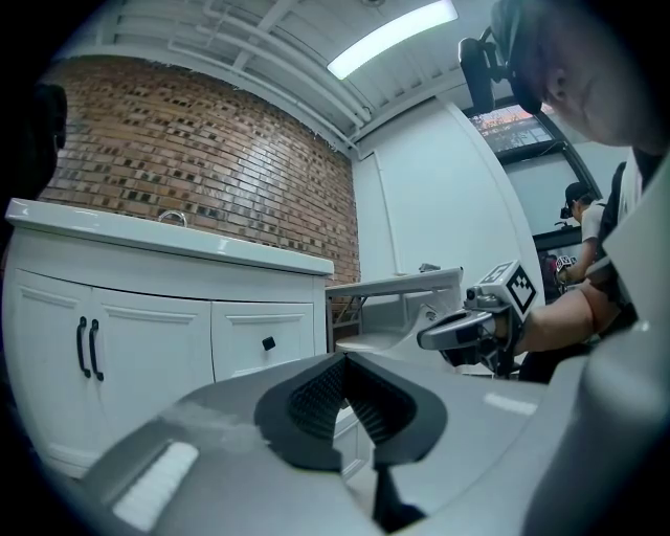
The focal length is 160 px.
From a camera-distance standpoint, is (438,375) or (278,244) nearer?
(438,375)

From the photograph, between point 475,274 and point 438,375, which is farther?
point 475,274

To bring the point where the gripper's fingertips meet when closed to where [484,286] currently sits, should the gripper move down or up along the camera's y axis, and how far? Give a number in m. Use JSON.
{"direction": "up", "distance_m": 0.028}

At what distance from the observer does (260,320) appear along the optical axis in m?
0.38

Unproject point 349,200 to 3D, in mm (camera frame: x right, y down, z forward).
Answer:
(122, -696, 1508)

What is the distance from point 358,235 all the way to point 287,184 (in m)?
0.78

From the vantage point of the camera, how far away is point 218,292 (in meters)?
0.32

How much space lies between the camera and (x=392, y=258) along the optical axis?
1.24 metres

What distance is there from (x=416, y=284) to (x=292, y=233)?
0.79 m

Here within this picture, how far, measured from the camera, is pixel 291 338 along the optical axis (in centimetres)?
43.0

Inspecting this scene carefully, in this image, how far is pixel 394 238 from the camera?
1.23 m

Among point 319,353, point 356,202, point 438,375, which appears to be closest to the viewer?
point 438,375

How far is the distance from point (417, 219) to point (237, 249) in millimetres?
1224

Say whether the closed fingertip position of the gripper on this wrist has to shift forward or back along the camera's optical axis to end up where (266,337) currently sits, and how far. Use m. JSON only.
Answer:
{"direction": "forward", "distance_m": 0.271}

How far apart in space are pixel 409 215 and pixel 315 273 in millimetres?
1035

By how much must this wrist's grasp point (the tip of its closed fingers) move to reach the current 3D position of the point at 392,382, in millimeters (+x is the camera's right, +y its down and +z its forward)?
(19, 2, -44)

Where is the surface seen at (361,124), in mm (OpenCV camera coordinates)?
(275, -1626, 1382)

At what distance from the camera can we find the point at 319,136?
1.38 m

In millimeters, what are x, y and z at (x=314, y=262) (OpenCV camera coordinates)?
(-71, -23, 497)

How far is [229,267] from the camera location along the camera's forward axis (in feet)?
1.14

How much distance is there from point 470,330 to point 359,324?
1.10 meters

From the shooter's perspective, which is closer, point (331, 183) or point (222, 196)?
point (222, 196)

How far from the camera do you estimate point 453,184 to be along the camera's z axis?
951mm

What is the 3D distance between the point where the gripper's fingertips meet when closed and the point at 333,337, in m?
0.99

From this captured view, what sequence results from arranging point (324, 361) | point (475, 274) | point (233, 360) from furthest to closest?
point (475, 274) > point (233, 360) > point (324, 361)

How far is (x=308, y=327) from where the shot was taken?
0.47m

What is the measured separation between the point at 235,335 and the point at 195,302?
12.1 centimetres
